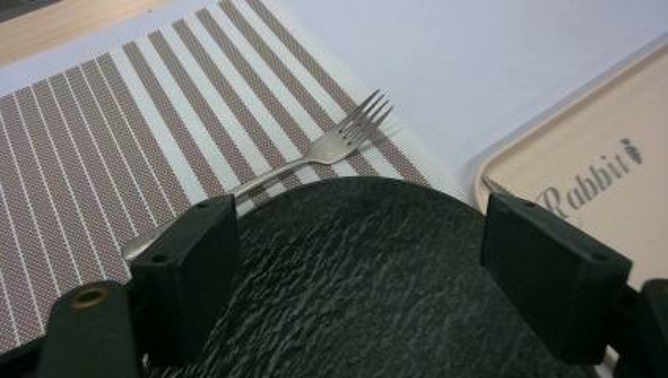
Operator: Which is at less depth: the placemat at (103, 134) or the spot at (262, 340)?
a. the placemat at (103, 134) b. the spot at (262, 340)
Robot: b
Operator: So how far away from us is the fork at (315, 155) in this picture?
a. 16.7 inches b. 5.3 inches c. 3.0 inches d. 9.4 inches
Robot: d
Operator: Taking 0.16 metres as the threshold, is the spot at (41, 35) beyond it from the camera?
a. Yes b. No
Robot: a
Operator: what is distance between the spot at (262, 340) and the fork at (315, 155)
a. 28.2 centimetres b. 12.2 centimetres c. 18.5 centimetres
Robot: b
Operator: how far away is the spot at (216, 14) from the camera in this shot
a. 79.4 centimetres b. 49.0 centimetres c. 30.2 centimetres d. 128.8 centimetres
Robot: c
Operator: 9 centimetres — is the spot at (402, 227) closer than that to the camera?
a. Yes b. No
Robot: b
